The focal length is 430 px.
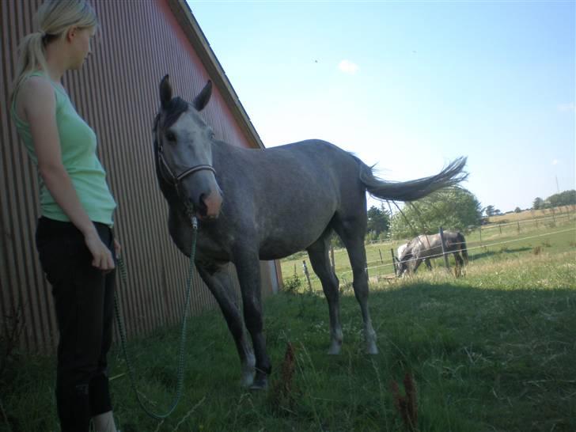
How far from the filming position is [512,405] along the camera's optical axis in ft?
8.22

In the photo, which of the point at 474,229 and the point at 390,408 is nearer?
the point at 390,408

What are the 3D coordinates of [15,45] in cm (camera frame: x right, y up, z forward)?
(-242, 151, 379)

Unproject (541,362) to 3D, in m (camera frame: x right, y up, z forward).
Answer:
(1.78, -1.03, 3.00)

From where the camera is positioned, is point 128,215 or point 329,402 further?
point 128,215

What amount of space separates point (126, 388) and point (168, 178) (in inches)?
56.9

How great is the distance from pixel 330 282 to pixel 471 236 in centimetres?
3937

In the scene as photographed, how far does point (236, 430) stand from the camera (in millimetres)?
2279

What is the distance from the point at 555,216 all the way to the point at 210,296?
39.1 m

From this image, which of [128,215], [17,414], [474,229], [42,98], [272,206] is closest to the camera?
[42,98]

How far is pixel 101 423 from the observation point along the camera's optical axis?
6.09 ft

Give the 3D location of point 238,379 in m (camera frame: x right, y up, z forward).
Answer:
(-0.39, -1.30, 3.40)

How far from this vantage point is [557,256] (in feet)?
37.9

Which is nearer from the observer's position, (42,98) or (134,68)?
(42,98)

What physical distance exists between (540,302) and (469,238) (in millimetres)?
37279

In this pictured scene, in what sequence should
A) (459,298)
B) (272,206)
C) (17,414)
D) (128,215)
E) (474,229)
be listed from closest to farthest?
(17,414) < (272,206) < (128,215) < (459,298) < (474,229)

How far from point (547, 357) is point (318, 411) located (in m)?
1.80

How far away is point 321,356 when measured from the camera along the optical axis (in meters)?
3.93

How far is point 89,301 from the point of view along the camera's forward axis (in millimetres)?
1563

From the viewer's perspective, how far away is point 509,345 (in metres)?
3.54

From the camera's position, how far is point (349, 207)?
4.99 metres

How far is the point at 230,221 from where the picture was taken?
318 centimetres

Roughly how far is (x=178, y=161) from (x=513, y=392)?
2637mm
